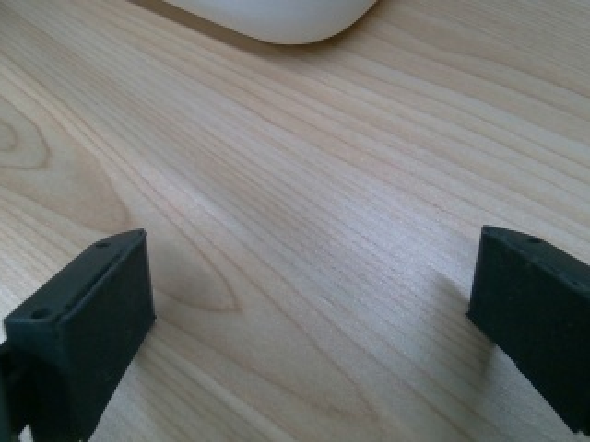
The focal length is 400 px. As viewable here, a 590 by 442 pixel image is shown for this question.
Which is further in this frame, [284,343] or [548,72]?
[548,72]

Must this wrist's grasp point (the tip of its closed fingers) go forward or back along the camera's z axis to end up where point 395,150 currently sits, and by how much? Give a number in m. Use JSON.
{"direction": "forward", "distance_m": 0.021}

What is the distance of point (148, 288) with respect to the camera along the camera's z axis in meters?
0.08

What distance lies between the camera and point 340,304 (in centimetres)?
10.7

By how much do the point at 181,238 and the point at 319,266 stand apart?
4.1 centimetres

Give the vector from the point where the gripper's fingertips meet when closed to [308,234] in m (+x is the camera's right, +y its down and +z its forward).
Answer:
(-0.001, -0.002, 0.004)

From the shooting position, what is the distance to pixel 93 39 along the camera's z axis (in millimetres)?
156

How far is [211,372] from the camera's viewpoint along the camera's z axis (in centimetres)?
9.8

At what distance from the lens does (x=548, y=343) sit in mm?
69

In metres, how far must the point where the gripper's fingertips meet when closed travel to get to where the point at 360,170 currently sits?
0.03

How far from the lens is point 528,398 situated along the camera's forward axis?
0.10 meters

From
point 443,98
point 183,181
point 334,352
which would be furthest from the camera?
point 443,98

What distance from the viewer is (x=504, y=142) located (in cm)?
13.6

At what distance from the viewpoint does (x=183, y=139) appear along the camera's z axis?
0.13 metres

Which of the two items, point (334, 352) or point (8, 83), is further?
point (8, 83)

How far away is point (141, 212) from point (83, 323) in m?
0.06

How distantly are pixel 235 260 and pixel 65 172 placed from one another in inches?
2.50

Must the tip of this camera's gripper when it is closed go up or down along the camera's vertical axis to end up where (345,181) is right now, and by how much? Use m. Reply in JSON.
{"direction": "up", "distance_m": 0.019}

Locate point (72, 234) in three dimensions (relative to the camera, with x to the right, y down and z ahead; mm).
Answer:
(-65, 4, 114)

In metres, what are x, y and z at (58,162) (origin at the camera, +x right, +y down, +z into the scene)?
(-0.077, -0.019, 0.126)

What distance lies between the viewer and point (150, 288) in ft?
0.28

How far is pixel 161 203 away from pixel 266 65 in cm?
6.9

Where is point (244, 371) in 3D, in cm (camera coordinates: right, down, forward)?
(-1.3, 3.7, 9.8)

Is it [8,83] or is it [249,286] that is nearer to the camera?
[249,286]

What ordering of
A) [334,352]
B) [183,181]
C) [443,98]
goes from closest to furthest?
[334,352] → [183,181] → [443,98]

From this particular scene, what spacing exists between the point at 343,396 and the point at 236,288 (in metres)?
0.04

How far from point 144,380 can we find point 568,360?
88mm
